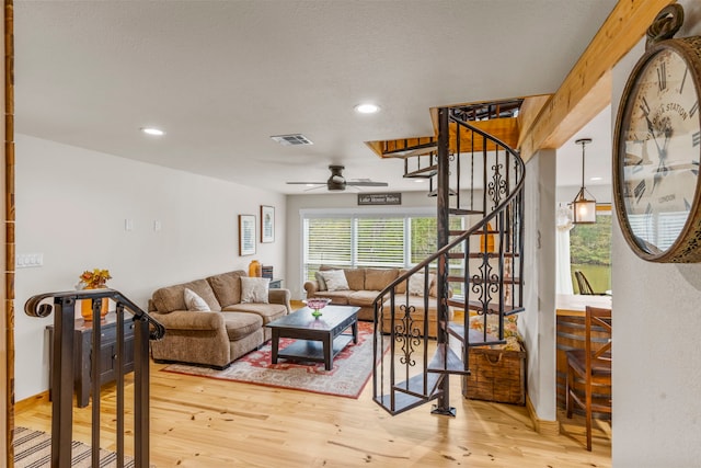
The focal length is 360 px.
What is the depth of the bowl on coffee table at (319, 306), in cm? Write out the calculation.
Edge pixels: (304, 302), (330, 302)
Real span ≈ 32.1 cm
Span in pixels = 330 − 304 = 26 px
Depth = focal length × real span / span in pixels = 360 × 32.1 / 26 = 444.5 cm
